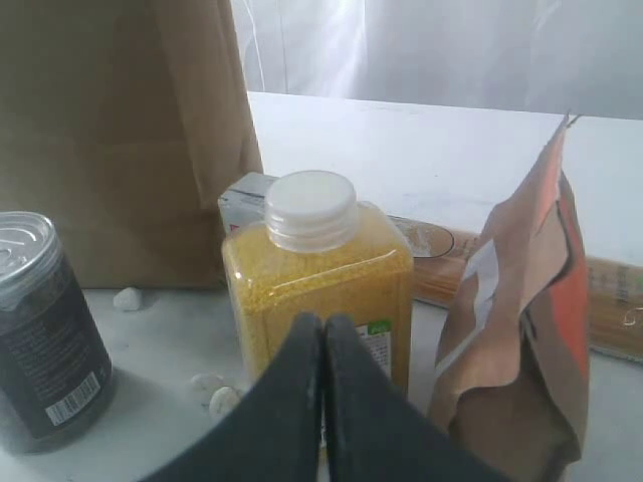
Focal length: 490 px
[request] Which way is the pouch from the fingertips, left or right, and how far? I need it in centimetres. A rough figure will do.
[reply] 7 centimetres right.
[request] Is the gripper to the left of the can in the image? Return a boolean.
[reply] False
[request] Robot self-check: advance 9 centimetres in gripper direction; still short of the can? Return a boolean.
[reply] True
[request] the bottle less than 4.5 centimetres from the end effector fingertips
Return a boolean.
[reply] False
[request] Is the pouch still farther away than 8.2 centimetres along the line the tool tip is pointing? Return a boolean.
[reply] False
